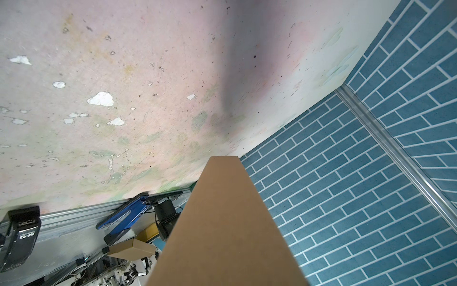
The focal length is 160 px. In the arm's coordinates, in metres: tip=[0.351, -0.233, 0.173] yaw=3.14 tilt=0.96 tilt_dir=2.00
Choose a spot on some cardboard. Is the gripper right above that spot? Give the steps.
Cardboard: pixel (250, 254)
Where the gripper would land: (118, 49)
Error right in the image ≈ 0.013 m
Error up in the image ≈ 0.057 m (measured in the arm's xy plane; from this camera angle, the point appears below the landing spot)
Image right, in the arm's axes = (cos(yaw), sin(yaw)) = (cos(3.14), sin(3.14)) = (-1.000, 0.002)
Image up, in the arm's axes = (-sin(yaw), cos(yaw)) = (-0.002, -1.000)
Move = error right × image right + error up × image up = 0.013 × (-1.000, 0.002) + 0.057 × (-0.002, -1.000) = (-0.013, -0.057) m
Goal = tip + move = (0.351, -0.233) + (-0.013, -0.057) = (0.338, -0.290) m
Length of the move = √((-0.013)² + (-0.057)²) = 0.058 m
Lined up (within 0.02 m)? 0.058 ≥ 0.02, so no
